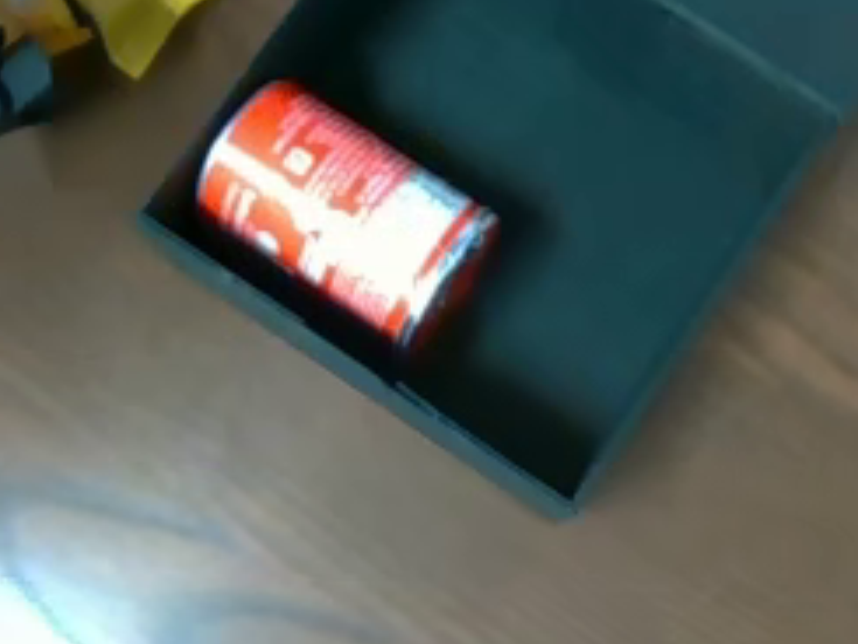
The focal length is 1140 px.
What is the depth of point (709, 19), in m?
0.426
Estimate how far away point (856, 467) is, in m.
0.486
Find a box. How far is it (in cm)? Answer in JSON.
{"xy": [604, 12], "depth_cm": 45.2}
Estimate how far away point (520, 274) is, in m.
0.493
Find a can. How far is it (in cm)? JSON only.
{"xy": [323, 197], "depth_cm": 42.7}
